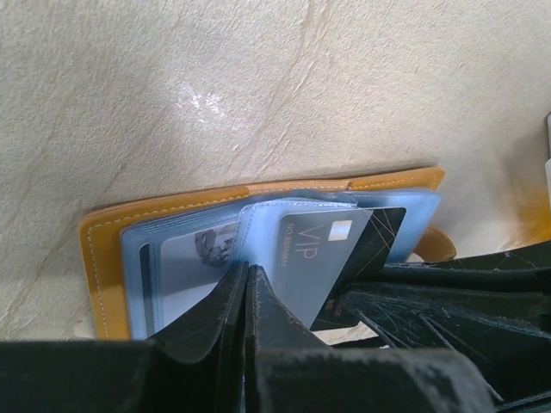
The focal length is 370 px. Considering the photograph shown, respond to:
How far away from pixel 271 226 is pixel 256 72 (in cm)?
5.7

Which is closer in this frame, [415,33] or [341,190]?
[415,33]

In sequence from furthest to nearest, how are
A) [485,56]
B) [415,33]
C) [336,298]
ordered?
[336,298] → [485,56] → [415,33]

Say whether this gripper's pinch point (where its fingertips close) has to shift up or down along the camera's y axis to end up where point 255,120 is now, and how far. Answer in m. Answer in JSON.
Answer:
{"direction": "up", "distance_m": 0.053}

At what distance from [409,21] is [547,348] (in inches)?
5.15

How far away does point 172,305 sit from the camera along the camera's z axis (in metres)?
0.14

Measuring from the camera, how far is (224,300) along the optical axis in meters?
0.10

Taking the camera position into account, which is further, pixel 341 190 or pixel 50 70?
pixel 341 190

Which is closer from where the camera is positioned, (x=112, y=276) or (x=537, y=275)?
(x=112, y=276)

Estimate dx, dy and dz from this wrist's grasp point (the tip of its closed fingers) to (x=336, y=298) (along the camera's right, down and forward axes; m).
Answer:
(0.041, 0.019, 0.033)

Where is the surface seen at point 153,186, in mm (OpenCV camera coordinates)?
(-39, -7, 119)

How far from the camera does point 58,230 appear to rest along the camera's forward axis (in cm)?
11.3

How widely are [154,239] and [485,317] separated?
13.3 centimetres

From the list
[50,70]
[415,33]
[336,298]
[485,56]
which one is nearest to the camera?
[50,70]

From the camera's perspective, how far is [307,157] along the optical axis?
14.1 cm

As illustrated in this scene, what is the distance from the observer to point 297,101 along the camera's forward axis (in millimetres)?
124

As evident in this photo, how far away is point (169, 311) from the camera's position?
0.470ft

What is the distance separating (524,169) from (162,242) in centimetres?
22.5

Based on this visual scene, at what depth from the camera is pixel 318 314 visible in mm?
182

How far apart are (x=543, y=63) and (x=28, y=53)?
0.20 m

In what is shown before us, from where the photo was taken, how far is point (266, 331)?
79mm

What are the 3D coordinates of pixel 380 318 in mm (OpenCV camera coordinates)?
(49, 52, 172)

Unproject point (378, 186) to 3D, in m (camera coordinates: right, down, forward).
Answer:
(0.045, -0.009, 0.162)

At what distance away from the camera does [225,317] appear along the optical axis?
8.8 centimetres

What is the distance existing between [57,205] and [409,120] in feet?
0.44

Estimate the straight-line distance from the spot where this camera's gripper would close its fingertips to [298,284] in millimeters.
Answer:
28

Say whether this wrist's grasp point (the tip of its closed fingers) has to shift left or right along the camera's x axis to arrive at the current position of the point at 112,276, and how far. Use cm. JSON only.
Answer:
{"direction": "left", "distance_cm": 4.5}
